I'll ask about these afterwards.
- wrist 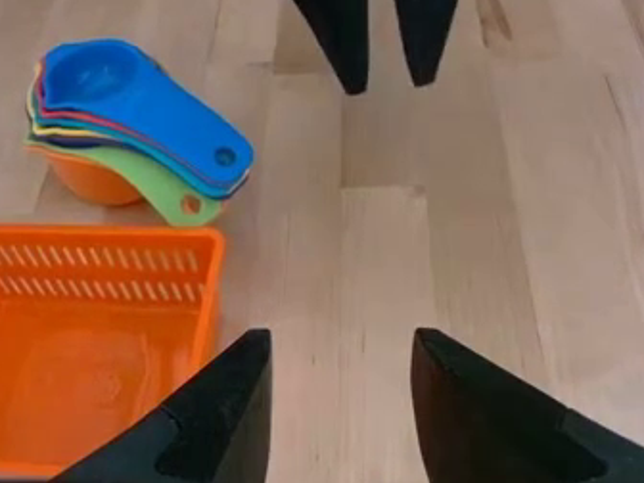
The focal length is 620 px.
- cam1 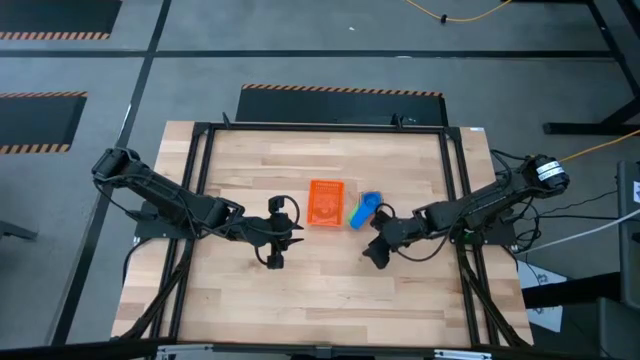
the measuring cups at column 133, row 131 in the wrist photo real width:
0.09 m
